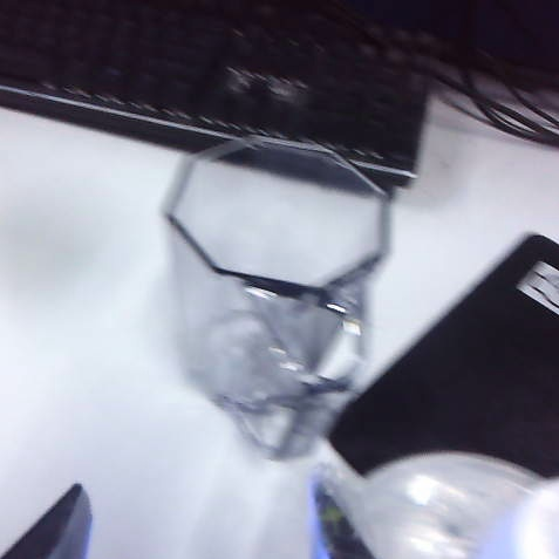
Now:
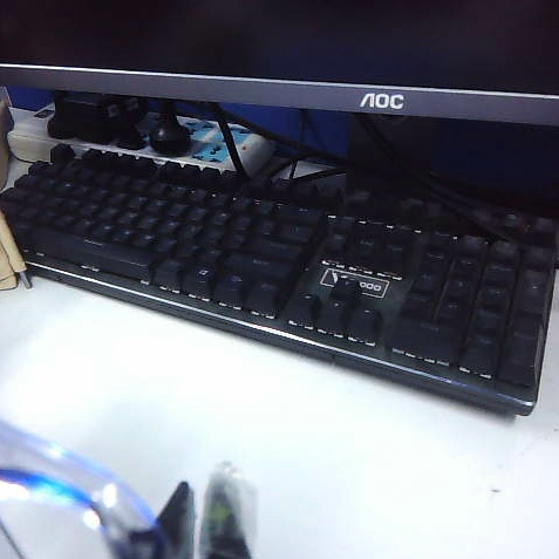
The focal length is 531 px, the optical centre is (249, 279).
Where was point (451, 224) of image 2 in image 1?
[348, 37]
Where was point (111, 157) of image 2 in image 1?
out of view
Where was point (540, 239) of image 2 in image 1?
[422, 51]
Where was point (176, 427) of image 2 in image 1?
[99, 213]
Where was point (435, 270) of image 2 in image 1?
[335, 72]
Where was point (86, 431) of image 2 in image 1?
[4, 219]
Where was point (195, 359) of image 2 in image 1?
[109, 160]
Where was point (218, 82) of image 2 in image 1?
out of view
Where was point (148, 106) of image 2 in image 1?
out of view
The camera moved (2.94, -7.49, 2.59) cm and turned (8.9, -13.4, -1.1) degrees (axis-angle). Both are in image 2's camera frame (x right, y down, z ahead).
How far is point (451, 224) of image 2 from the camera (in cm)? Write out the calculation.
In image 1: (348, 37)
Lens distortion: small
Without the rotation = (348, 37) rotated by (-8.9, 13.4, 1.1) degrees = (479, 120)
Disparity in y = 120 − 224 = -104 px
Pixels from centre = 120 − 279 = -159 px
Depth = (focal length × move down − pixels from centre × move ahead) ÷ disparity = (531 × (-7.49) − (-159) × 2.59) ÷ (-104) = (-3977.19 − (-411.81)) ÷ (-104) = -3565.38 ÷ (-104) = 34.3 cm
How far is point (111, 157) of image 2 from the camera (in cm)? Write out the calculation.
In image 1: out of view, so can't triangulate
Estimated depth ≈ 47.7 cm
